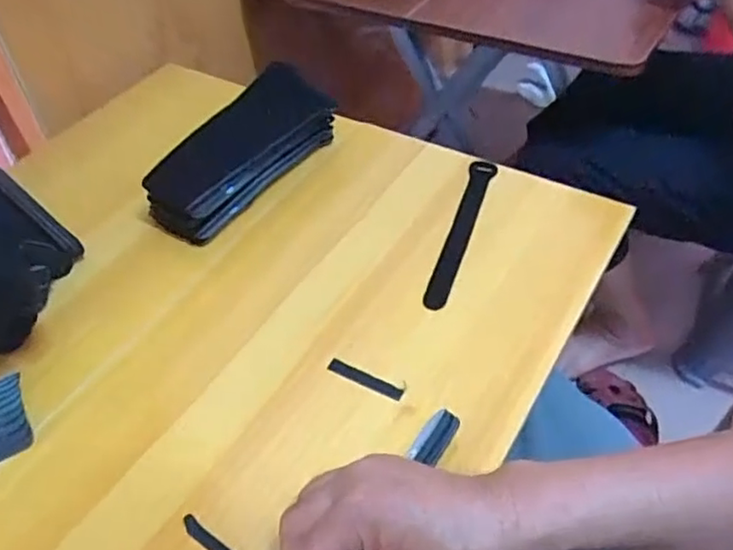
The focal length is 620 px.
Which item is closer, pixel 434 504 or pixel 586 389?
pixel 434 504

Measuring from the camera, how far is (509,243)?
0.558 metres

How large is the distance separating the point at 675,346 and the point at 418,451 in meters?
0.782

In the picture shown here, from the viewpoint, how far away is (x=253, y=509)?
1.308ft

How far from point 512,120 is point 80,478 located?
1.326 meters

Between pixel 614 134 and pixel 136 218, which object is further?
pixel 614 134

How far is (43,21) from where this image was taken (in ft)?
3.431

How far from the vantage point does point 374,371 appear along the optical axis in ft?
1.539

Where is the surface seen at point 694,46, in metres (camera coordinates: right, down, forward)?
(0.394, -0.275, 0.781)

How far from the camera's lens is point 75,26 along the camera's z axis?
1.061m

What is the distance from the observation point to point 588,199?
1.941 ft

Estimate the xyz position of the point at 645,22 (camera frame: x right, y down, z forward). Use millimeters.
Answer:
(323, -293, 751)

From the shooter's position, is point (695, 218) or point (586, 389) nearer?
point (695, 218)

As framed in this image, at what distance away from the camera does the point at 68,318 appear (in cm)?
51.7

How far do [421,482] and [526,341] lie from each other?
0.188 meters

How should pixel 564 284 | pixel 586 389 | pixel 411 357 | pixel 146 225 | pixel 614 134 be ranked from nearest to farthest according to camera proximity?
pixel 411 357 < pixel 564 284 < pixel 146 225 < pixel 614 134 < pixel 586 389

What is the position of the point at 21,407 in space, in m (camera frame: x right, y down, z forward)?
(-0.253, 0.097, 0.443)

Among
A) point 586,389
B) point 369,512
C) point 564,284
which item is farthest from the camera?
point 586,389

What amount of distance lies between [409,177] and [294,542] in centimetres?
38.6

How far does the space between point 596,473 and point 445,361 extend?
6.11 inches

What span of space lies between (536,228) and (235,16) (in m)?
0.890

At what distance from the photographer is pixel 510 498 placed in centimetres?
33.1

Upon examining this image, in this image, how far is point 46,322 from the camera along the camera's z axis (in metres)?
0.508
